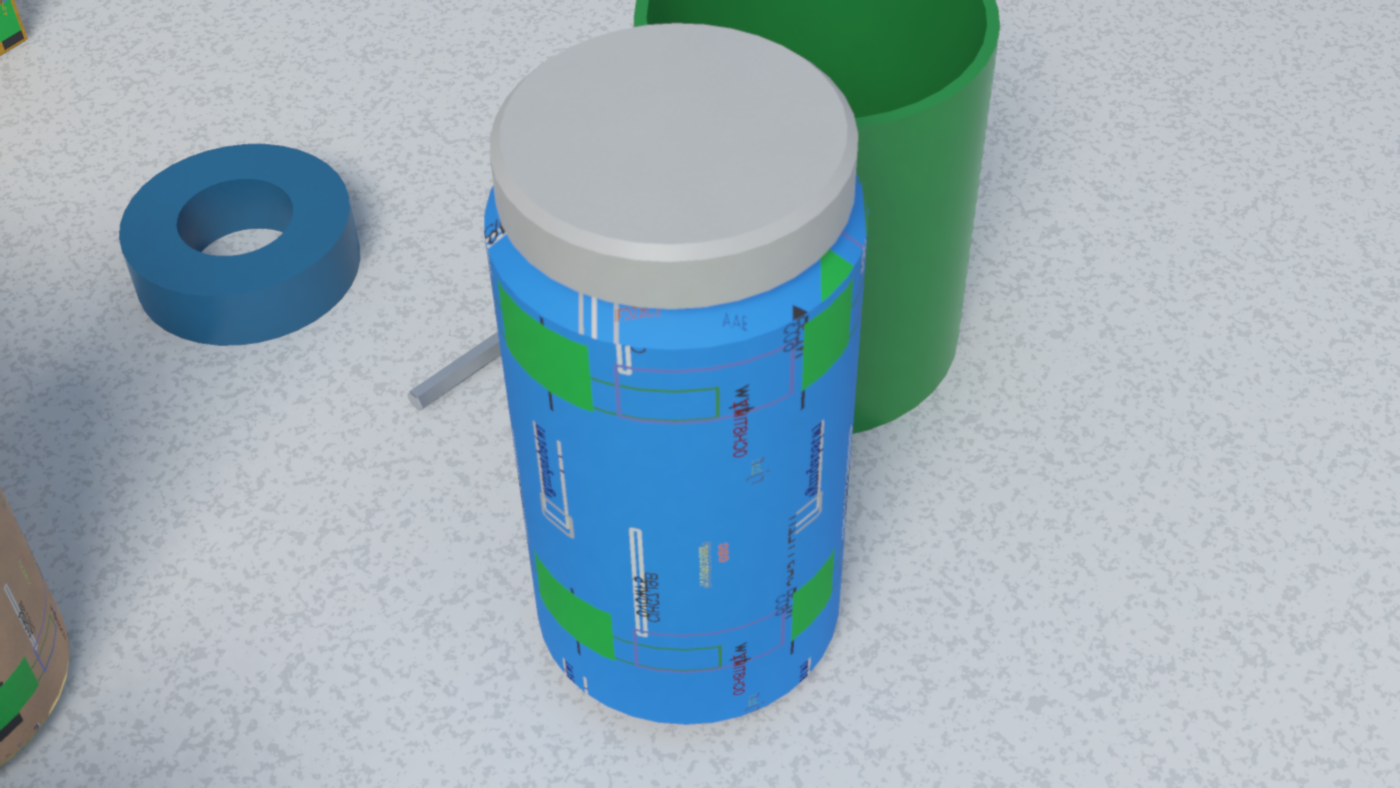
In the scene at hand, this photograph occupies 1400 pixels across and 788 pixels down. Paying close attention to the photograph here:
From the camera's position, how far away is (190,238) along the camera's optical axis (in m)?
0.500

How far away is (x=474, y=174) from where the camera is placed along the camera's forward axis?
0.529 meters

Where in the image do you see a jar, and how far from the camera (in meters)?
(680,360), 0.306 meters

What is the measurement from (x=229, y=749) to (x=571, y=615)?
0.086 meters

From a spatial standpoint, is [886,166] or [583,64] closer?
[583,64]

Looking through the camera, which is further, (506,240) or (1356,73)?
(1356,73)

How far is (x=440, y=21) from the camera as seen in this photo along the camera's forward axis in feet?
1.910

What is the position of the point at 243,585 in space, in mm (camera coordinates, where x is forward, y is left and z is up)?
(427, 110, -46)

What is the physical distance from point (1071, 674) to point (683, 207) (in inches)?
6.67

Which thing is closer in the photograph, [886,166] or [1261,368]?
[886,166]

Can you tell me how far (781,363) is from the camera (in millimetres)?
314

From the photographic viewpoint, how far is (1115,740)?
39.5 cm

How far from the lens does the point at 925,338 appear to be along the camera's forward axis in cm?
44.5

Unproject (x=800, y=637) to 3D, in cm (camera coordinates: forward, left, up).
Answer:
(38.5, -2.2, -5.3)

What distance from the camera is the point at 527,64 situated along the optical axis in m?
0.566

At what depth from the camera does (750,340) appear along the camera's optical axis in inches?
12.04

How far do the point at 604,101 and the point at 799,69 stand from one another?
3.7 centimetres

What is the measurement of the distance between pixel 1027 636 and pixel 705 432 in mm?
130
